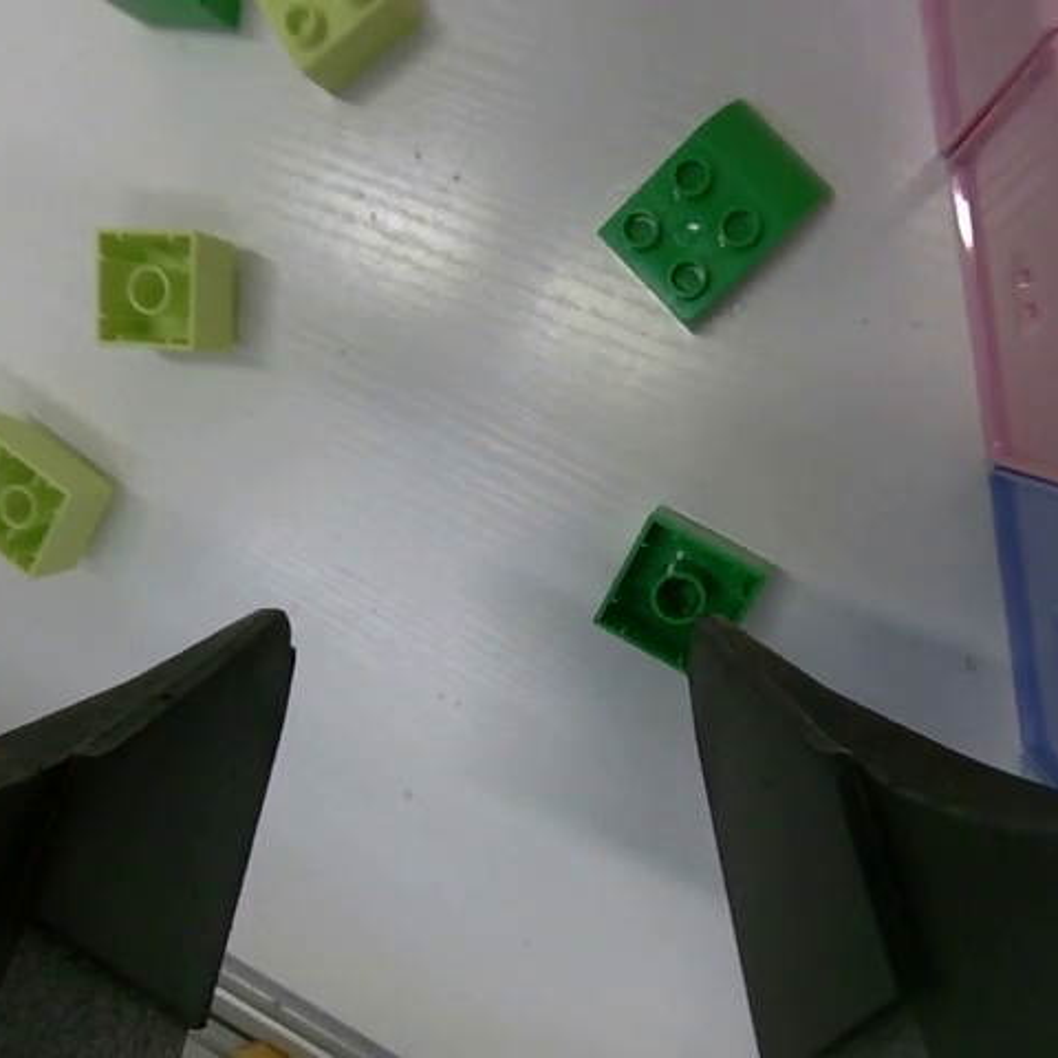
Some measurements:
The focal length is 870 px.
the dark green lego at (732, 192) measured width: 31 millimeters
the dark green lego at (732, 192) major axis length: 45 millimeters
range to the dark green lego at (732, 192): 197 millimeters
